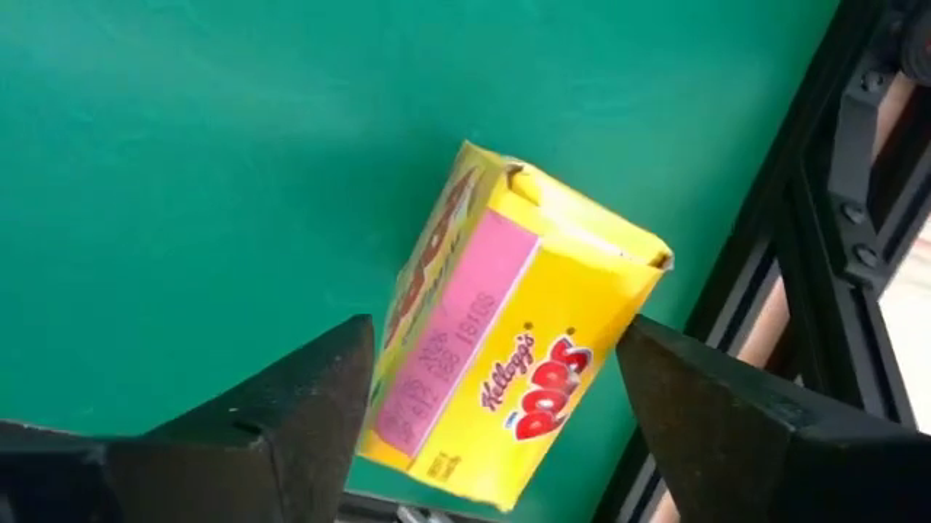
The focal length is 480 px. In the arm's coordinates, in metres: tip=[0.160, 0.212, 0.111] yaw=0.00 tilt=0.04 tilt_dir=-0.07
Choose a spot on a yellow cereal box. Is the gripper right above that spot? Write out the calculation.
Yellow cereal box: pixel (508, 342)
Going straight down, the gripper lands at: (508, 338)
Gap right in the image ≈ -0.001 m
Gap up in the image ≈ 0.002 m
Image right, in the arm's axes = (cos(yaw), sin(yaw)) = (cos(0.00), sin(0.00)) = (1.000, 0.000)
Image up, in the arm's axes = (-sin(yaw), cos(yaw)) = (0.000, 1.000)
Move = gap right * image right + gap up * image up = -0.001 * (1.000, 0.000) + 0.002 * (0.000, 1.000) = (-0.001, 0.002) m
New position = tip + move = (0.160, 0.212) + (-0.001, 0.002) = (0.159, 0.214) m
Length of the move = sqrt((-0.001)^2 + 0.002^2) = 0.002 m
Lined up (within 0.02 m)? 0.002 < 0.02, so yes
